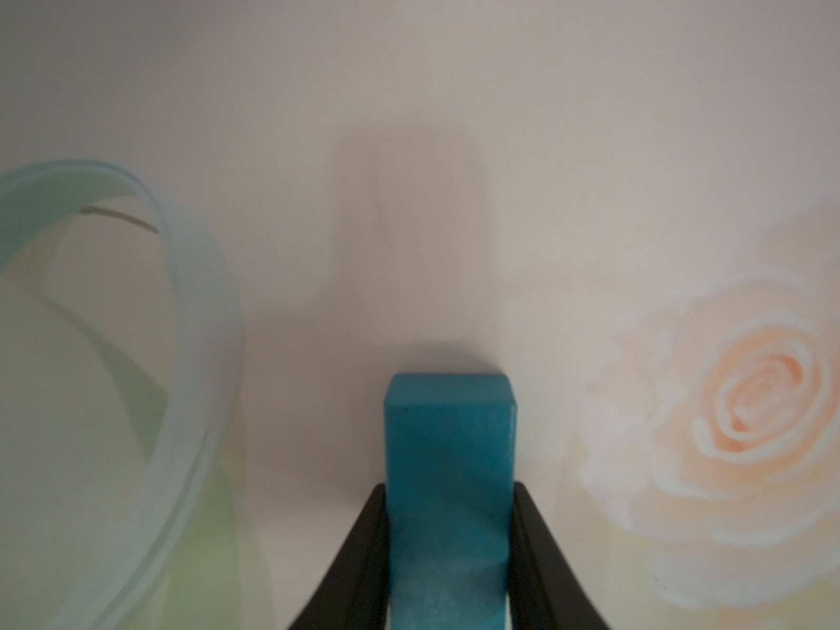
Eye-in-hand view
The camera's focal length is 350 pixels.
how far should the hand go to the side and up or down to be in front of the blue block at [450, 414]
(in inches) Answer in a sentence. Move 0.0 inches to the left and 1.3 inches up.
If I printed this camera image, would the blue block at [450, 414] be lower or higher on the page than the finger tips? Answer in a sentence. In the camera image, the blue block at [450, 414] appears higher than the finger tips.
